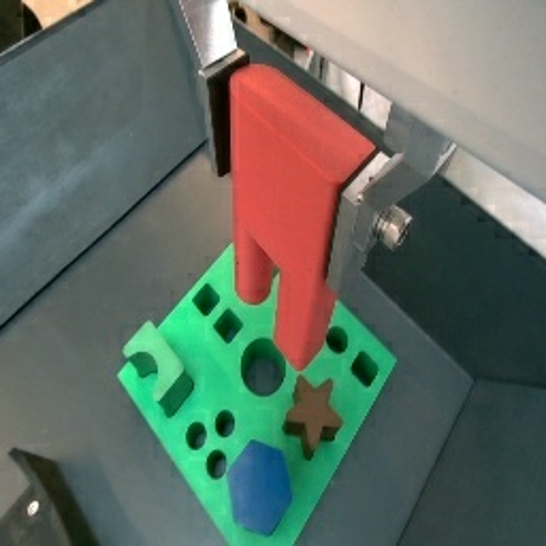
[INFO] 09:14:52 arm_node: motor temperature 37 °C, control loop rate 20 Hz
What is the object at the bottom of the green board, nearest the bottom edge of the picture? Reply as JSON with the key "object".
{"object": "blue hexagonal block"}
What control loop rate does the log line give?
20 Hz
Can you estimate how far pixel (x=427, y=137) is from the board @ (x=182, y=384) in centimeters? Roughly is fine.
The straight-line distance between the board @ (x=182, y=384) and pixel (x=427, y=137) is 31 centimeters.
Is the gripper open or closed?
Closed on a red block
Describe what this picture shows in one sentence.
A gripper holds a red two-pronged block above a green board with holes, where a green curved piece, a brown star and a blue hexagonal piece also sit, inside a dark grey bin.
